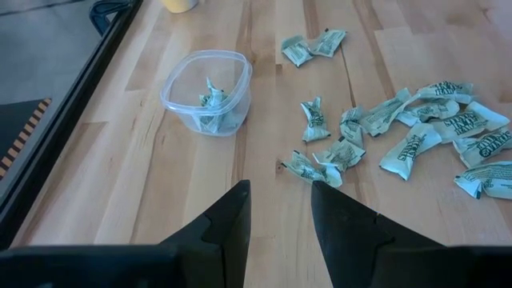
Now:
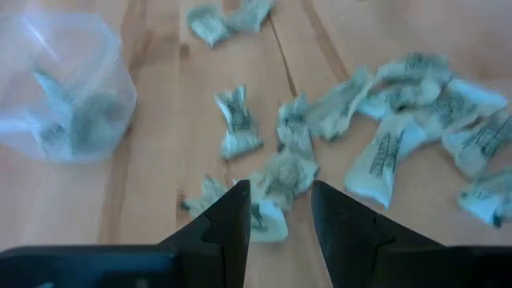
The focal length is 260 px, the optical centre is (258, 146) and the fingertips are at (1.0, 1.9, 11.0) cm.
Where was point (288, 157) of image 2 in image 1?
[345, 144]
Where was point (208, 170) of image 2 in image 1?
[295, 146]
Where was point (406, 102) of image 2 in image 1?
[432, 116]
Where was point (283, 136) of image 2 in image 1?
[344, 131]
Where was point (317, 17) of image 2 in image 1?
[377, 47]
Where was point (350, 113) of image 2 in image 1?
[390, 120]
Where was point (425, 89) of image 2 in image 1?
[449, 107]
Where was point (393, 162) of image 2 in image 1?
[413, 154]
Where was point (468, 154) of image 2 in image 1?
[470, 153]
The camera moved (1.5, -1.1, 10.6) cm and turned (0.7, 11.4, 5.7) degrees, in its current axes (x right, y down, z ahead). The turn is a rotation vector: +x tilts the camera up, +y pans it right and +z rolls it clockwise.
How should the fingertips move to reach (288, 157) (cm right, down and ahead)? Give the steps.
In image 1: (345, 144)
Lens distortion: small
Corrected for the turn = (345, 144) rotated by (-0.7, -11.4, -5.7) degrees = (290, 141)
Parallax in y = 141 − 157 = -16 px
Pixels from centre = 141 − 146 = -5 px
Depth = (focal length × move down − pixels from centre × move ahead) / parallax = (260 × (-1.1) − (-5) × 10.6) / (-16) = (-286 − (-53)) / (-16) = -233 / (-16) = 14.6 cm
Right of the camera = (x − centre x) × depth / focal length = (288 − 258) × 14.6 / 260 = 1.7 cm
Down from the camera = (y − centre y) × depth / focal length = (157 − 146) × 14.6 / 260 = 0.6 cm
Offset = (right, down, depth) − fingertips = (1.7, 0.6, 14.6) − (1.0, 1.9, 11.0) = (0.7, -1.3, 3.6) cm
Would closing now pinch that exact spot? no
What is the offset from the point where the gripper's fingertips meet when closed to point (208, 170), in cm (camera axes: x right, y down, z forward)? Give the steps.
In image 1: (295, 146)
Lens distortion: small
Corrected for the turn = (295, 146) rotated by (-0.7, -11.4, -5.7) degrees = (243, 148)
Parallax in x = 243 − 208 = 35 px
Pixels from centre = 243 − 258 = -15 px
Depth = (focal length × move right − pixels from centre × move ahead) / parallax = (260 × 1.5 − (-15) × 10.6) / 35 = (390 − (-159)) / 35 = 549 / 35 = 15.7 cm
Right of the camera = (x − centre x) × depth / focal length = (208 − 258) × 15.7 / 260 = -3.0 cm
Down from the camera = (y − centre y) × depth / focal length = (170 − 146) × 15.7 / 260 = 1.4 cm
Offset = (right, down, depth) − fingertips = (-3.0, 1.4, 15.7) − (1.0, 1.9, 11.0) = (-4.0, -0.5, 4.7) cm
Would closing now pinch that exact spot? no
